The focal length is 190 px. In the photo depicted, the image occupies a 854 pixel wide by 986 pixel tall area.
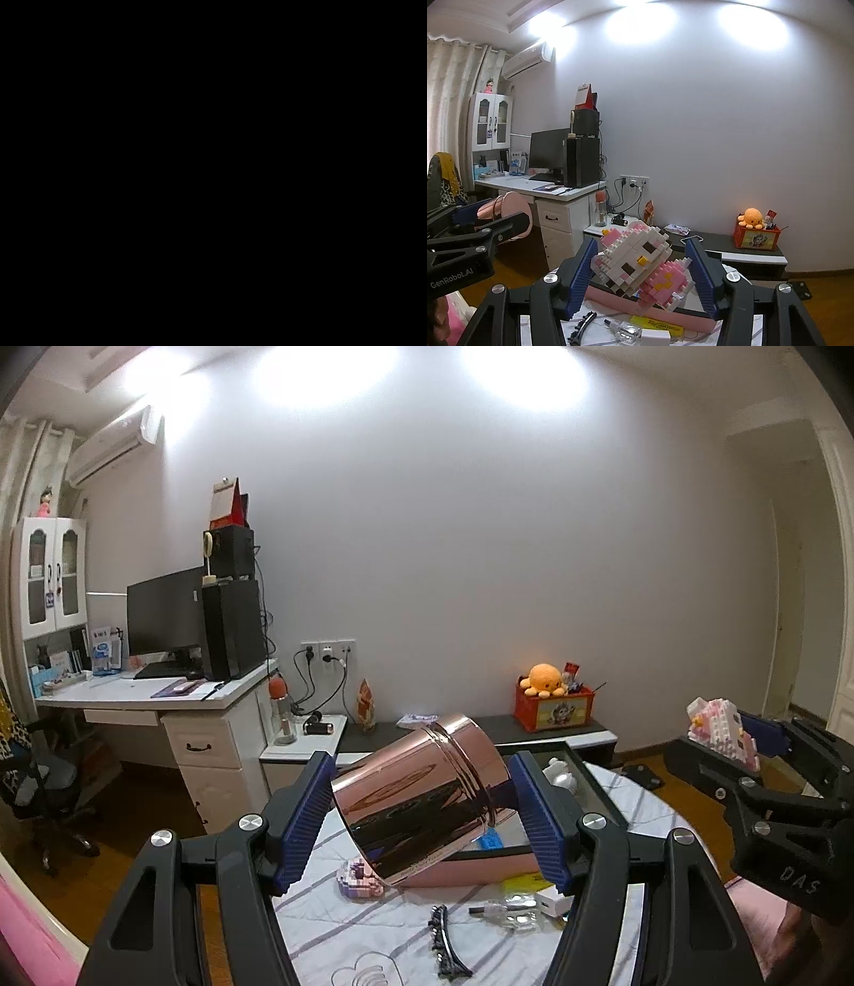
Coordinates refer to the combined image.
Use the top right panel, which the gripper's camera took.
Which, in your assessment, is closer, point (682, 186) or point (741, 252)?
point (741, 252)

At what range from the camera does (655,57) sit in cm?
132.9

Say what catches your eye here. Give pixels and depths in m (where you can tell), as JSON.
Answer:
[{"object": "white charger", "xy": [656, 336], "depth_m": 0.213}, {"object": "pink tray", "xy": [610, 296]}, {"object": "small clear bottle", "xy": [625, 329]}]

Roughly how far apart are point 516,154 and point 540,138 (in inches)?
24.68

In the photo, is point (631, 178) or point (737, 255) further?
point (631, 178)

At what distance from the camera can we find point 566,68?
5.235ft

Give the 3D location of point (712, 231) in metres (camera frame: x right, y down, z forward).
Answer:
(0.558, 0.450, 1.344)

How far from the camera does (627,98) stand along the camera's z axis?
4.714 feet

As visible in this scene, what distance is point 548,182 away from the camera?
1459 millimetres

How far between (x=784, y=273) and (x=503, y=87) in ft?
11.769

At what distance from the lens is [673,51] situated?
50.36 inches

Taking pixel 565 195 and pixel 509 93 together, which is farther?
pixel 509 93

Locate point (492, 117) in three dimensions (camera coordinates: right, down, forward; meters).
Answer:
(-1.713, -0.709, 1.653)

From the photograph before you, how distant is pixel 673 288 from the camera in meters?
0.084

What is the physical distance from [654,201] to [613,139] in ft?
1.951

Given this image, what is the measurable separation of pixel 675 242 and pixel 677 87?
111.8cm

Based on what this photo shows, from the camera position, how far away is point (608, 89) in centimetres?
147.8

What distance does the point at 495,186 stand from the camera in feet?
4.362
